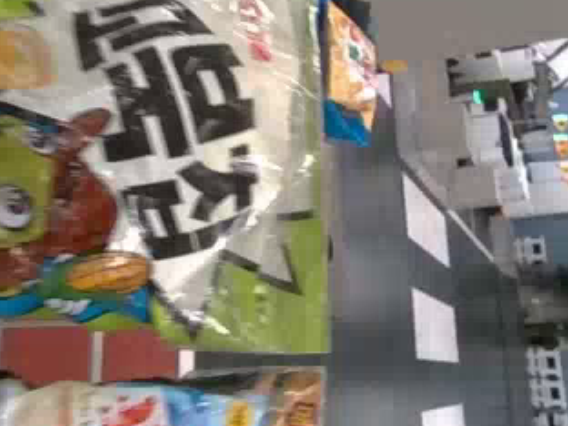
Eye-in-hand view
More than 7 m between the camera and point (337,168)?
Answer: no
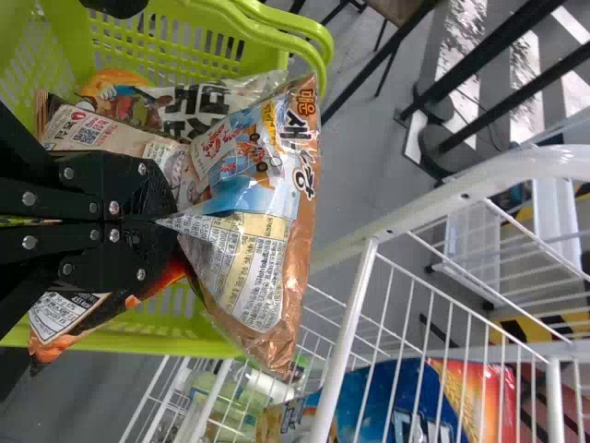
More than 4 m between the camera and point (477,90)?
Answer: no
